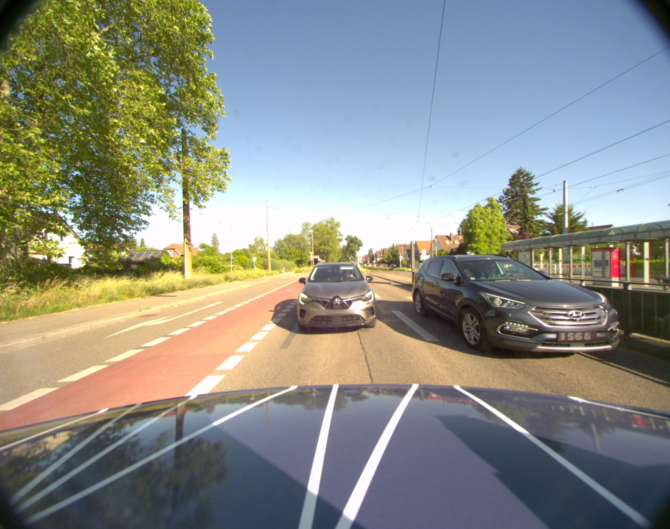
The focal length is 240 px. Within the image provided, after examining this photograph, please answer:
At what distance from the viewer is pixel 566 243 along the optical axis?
1335 cm

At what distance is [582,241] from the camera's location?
12.5 meters

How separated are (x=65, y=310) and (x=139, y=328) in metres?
3.60

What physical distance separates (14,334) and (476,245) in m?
45.8

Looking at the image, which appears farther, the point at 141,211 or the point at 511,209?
the point at 511,209

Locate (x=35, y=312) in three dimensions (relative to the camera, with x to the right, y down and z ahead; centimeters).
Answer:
(-929, 140, 726)

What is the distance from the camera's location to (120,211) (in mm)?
11978

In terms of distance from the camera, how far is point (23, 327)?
6472 mm

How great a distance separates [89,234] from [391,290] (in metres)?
18.4

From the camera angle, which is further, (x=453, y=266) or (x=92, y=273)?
(x=92, y=273)

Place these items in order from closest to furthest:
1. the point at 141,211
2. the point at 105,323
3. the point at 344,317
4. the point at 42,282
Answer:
the point at 344,317
the point at 105,323
the point at 42,282
the point at 141,211

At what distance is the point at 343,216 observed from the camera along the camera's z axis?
110 feet

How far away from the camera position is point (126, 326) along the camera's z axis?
708cm

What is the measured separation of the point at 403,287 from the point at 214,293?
460 inches

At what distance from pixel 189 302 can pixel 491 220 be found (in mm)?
45930

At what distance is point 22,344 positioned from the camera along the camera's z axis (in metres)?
5.19

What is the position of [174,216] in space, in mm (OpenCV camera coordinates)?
(-9434, -2945, 13710)

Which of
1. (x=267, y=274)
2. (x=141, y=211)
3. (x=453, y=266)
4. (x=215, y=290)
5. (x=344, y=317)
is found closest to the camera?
(x=344, y=317)

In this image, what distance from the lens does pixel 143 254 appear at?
32106 millimetres

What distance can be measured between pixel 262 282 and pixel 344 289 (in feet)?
55.8

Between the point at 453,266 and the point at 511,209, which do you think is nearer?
the point at 453,266

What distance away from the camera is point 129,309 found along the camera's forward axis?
898cm

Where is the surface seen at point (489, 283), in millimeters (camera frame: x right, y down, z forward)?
(3517, 368, 5397)
